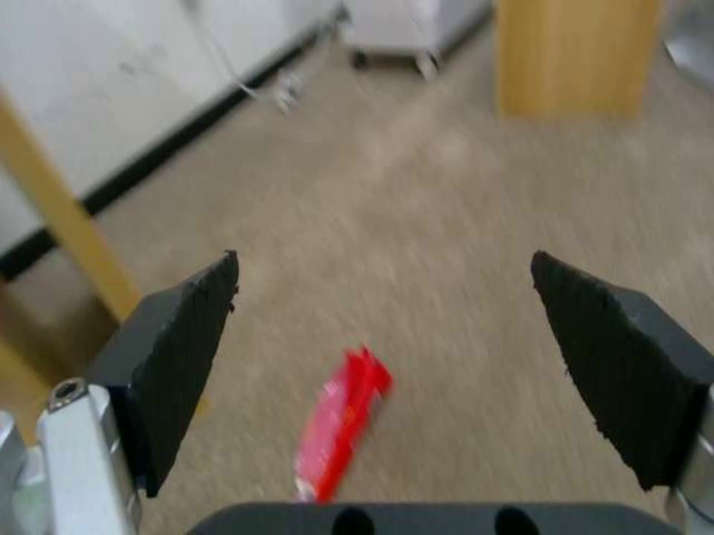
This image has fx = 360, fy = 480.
[INFO] larger camera distance the spot at (265, 77) or the wrapper @ (340, 424): the spot at (265, 77)
[INFO] greater camera distance (the spot at (128, 417), the spot at (548, 225)): the spot at (548, 225)
[INFO] foreground pick, the spot at (439, 26) vs the spot at (491, 240): the spot at (491, 240)
[INFO] lens-to-spot at (527, 59) distance: 0.65 metres
[INFO] the spot at (300, 345) camera depth: 0.49 metres
[INFO] line length the spot at (265, 77) to the wrapper @ (340, 424): 1.07 metres
